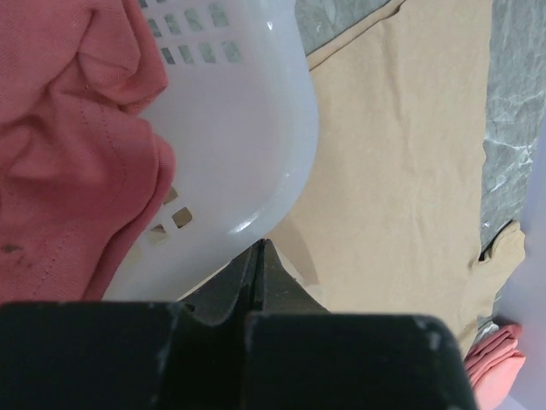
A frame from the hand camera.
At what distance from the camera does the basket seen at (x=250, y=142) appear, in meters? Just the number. 0.12
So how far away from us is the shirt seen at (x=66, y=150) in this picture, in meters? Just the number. 0.12
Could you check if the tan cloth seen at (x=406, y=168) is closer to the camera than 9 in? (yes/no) no
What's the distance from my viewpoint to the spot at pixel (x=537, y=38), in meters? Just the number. 0.34
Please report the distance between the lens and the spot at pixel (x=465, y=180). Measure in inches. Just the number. 15
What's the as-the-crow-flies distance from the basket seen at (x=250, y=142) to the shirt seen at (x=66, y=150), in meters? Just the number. 0.07
